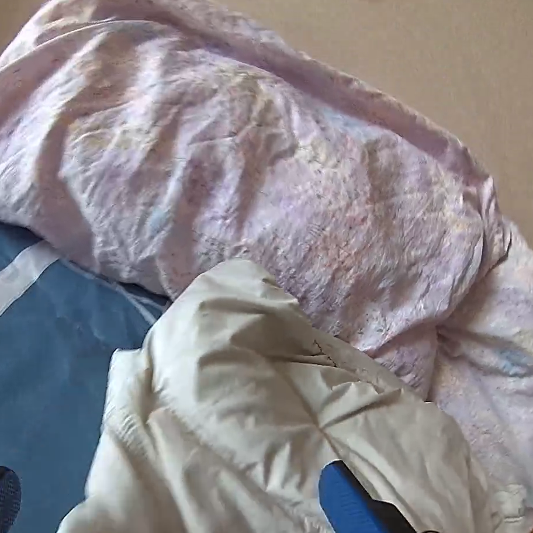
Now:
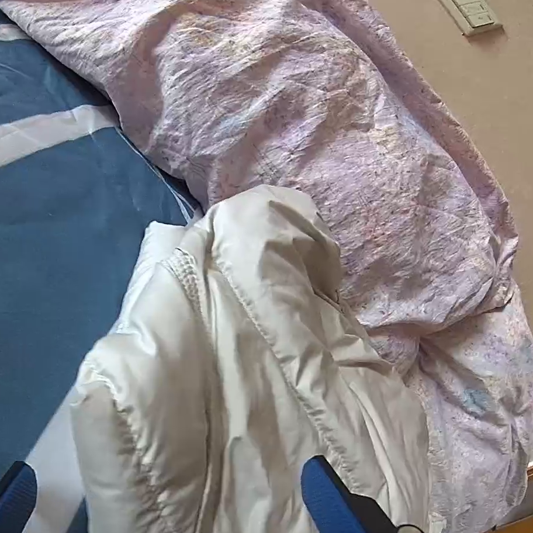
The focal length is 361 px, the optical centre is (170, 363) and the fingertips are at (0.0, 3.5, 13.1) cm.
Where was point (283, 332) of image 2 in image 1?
[237, 444]
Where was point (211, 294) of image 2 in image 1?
[155, 439]
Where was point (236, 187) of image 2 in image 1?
[188, 275]
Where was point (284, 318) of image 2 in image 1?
[234, 430]
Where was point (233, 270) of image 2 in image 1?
[177, 400]
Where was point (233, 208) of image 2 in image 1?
[166, 329]
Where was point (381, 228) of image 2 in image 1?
[345, 250]
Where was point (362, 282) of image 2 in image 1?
[348, 311]
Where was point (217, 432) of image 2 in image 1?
out of view
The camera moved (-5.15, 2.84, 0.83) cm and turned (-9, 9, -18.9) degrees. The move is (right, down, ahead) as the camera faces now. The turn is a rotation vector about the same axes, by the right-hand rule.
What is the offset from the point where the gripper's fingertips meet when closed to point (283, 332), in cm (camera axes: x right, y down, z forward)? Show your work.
Match in image 1: (237, 444)
Lens distortion: small
With the camera's turn undone = (237, 444) rotated by (9, -9, 18.9) degrees = (160, 394)
Shift in x = 160 - 283 = -123 px
Pixels from centre = 160 - 170 = -10 px
Depth = (focal length * move right - pixels from centre * move ahead) / shift = (361 * (-5.15) - (-10) * 0.83) / (-123) = (-1859.15 - (-8.3)) / (-123) = -1850.85 / (-123) = 15.0 cm
Right of the camera: about 4.9 cm
Down from the camera: about -1.4 cm
Offset = (right, down, depth) - fingertips = (4.9, -1.4, 15.0) - (0.0, 3.5, 13.1) = (4.9, -4.9, 1.9) cm
Would the fingertips close on that exact spot? no
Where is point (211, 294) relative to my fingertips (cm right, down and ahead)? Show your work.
Match in image 1: (155, 439)
Lens distortion: small
With the camera's turn undone = (155, 439) rotated by (9, -9, 18.9) degrees = (84, 365)
Shift in x = 84 - 211 = -127 px
Pixels from centre = 84 - 170 = -86 px
Depth = (focal length * move right - pixels from centre * move ahead) / shift = (361 * (-5.15) - (-86) * 0.83) / (-127) = (-1859.15 - (-71.38)) / (-127) = -1787.77 / (-127) = 14.1 cm
Right of the camera = (x - centre x) * depth / focal length = (211 - 170) * 14.1 / 361 = 1.6 cm
Down from the camera = (y - centre y) * depth / focal length = (294 - 363) * 14.1 / 361 = -2.7 cm
Offset = (right, down, depth) - fingertips = (1.6, -2.7, 14.1) - (0.0, 3.5, 13.1) = (1.6, -6.2, 1.0) cm
Would the fingertips close on that exact spot? no
